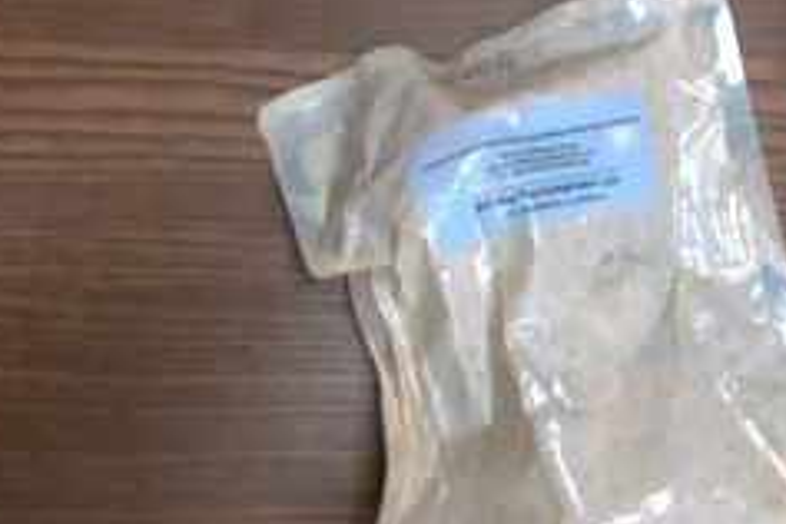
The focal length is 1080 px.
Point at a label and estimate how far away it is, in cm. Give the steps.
Location: (552, 160)
Edge pixels: (522, 108), (548, 217)
Size in pixels = √((548 − 522)² + (217 − 108)²) = 112 px
Physical size ≈ 3.2 cm
Distance from the camera = focal length × physical size ÷ size in pixels = 1080 × 3.2 ÷ 112 = 30.9 cm
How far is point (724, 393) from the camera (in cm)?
31.7
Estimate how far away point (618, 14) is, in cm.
33.7
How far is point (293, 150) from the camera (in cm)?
32.1
